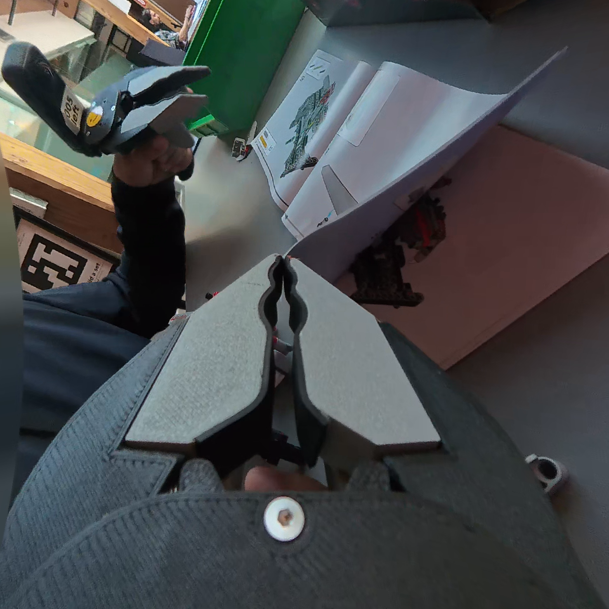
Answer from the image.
From the viewpoint of this photo, the spot at pixel <78, 381> is 14 inches away.
From the viewpoint of this photo, the spot at pixel <538, 240> is 5 inches away.
From the viewpoint of this photo, the spot at pixel <201, 546> is 2 inches away.
From the viewpoint of this photo, the spot at pixel <602, 527> is 4 inches away.
From the viewpoint of this photo, the spot at pixel <487, 402> is 5 inches away.
From the viewpoint of this photo, the spot at pixel <316, 151> is 11 inches away.
In this image, the depth of the spot at pixel <266, 200> is roughly 14 inches.
